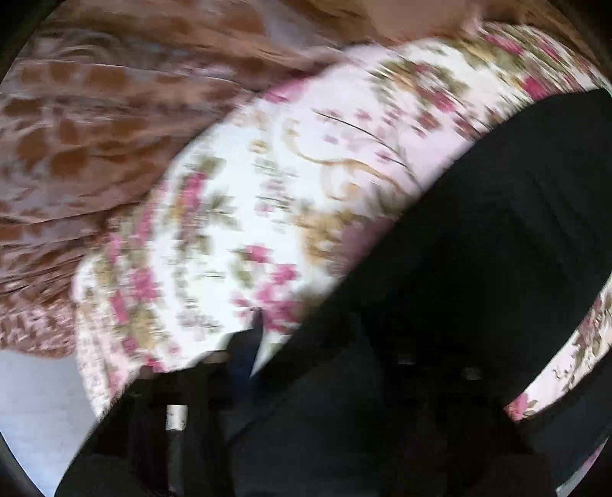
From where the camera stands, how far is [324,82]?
0.163 m

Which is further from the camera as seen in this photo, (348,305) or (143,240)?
(143,240)

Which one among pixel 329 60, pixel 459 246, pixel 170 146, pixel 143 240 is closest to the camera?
pixel 459 246

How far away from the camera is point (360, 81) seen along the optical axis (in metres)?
0.150

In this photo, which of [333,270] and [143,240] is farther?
[143,240]

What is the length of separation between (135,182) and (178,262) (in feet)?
0.409

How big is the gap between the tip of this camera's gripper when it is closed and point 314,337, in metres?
0.027

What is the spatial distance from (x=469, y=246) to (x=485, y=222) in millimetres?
20

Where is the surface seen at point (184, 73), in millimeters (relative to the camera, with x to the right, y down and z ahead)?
(-103, -155, 133)

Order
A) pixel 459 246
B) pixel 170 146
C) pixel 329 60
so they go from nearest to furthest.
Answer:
1. pixel 459 246
2. pixel 329 60
3. pixel 170 146

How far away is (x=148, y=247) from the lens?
23.4 cm

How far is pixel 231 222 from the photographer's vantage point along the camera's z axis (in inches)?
7.28

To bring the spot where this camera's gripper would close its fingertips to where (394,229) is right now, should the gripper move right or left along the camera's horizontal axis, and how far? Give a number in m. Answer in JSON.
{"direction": "right", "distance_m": 0.055}

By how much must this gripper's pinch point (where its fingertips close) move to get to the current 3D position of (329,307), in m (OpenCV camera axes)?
(0.015, -0.003, 0.020)

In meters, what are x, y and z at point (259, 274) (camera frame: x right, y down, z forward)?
(-0.035, 0.014, 0.172)

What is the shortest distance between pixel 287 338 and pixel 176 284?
0.128 metres

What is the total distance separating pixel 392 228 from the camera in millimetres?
139

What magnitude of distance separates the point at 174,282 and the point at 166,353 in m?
0.088

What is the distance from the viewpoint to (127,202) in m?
0.234

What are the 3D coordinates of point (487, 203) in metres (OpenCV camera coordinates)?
(0.118, -0.034, 0.115)

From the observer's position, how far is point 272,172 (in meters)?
0.175

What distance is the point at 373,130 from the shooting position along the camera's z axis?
0.145m

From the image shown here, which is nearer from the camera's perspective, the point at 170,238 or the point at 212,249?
the point at 212,249

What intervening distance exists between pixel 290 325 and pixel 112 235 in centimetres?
33.2

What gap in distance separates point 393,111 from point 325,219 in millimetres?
98

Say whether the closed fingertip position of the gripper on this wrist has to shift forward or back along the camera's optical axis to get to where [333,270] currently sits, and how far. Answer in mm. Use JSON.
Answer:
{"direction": "forward", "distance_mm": 23}

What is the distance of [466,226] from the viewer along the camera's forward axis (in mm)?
120
